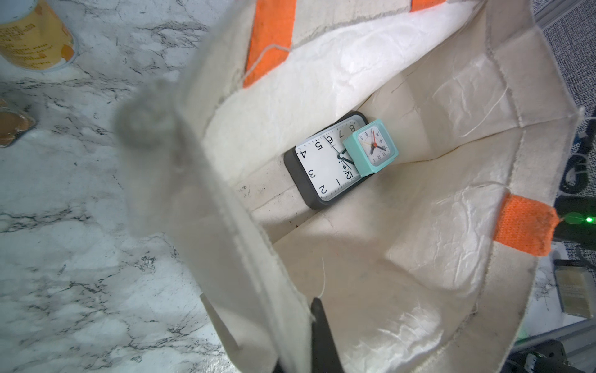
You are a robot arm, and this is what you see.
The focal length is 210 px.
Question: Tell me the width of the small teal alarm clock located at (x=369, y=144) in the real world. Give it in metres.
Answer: About 0.066 m.

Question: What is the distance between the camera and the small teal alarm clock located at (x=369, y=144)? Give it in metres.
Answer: It's 0.297 m away.

